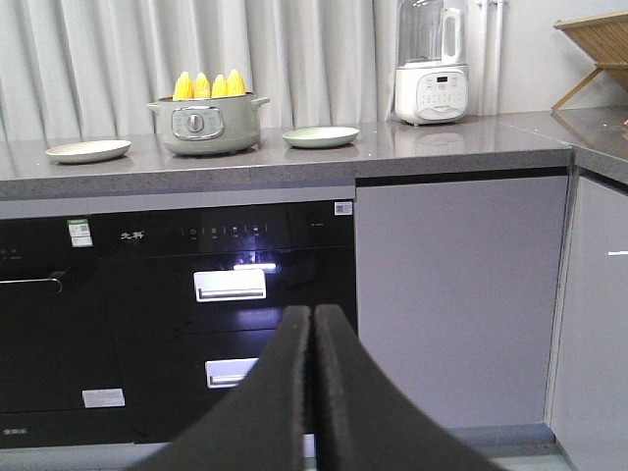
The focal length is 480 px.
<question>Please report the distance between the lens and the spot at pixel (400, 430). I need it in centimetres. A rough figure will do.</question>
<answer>Its depth is about 7 cm.</answer>
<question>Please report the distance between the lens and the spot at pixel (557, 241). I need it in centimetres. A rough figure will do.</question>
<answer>Its depth is about 109 cm.</answer>
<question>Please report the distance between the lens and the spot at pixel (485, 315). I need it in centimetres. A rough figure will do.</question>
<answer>Its depth is about 115 cm.</answer>
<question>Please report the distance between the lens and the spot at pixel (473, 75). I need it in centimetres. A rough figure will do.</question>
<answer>Its depth is about 158 cm.</answer>
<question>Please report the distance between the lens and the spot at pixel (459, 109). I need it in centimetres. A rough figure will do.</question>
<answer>Its depth is about 142 cm.</answer>
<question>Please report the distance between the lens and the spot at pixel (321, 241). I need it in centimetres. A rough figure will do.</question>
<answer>Its depth is about 110 cm.</answer>
